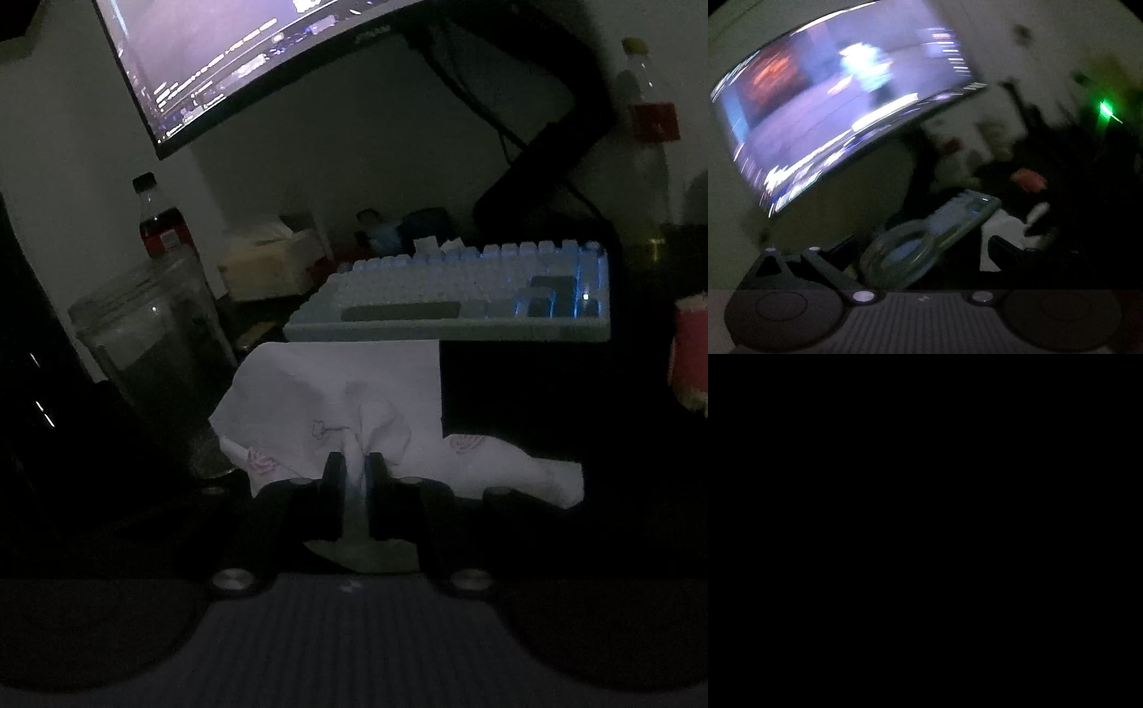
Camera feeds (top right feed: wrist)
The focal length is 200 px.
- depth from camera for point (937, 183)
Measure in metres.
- Roughly 0.730 metres
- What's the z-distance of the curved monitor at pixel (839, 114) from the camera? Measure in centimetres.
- Roughly 35.9 centimetres
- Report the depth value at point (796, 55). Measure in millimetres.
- Roughly 300 millimetres
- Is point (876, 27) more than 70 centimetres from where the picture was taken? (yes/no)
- No
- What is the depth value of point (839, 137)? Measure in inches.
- Roughly 14.4 inches
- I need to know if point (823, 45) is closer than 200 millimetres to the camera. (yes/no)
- No
